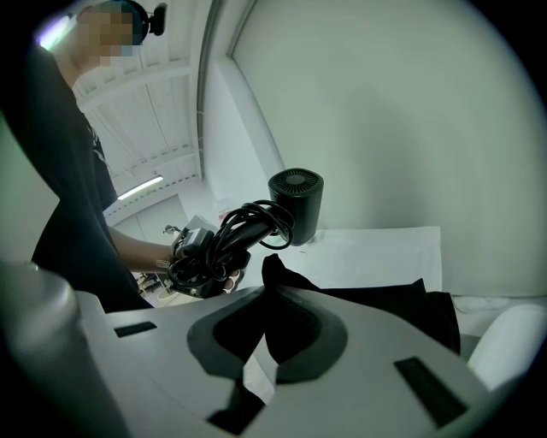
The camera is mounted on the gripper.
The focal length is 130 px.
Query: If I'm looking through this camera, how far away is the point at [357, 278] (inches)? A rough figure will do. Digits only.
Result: 13
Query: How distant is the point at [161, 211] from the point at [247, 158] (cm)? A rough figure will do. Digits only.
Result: 462
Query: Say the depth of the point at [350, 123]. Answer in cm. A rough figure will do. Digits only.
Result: 40
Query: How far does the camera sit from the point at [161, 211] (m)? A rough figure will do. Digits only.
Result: 3.66
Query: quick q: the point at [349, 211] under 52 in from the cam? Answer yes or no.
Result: yes
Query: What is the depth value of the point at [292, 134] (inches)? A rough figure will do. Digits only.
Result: 26
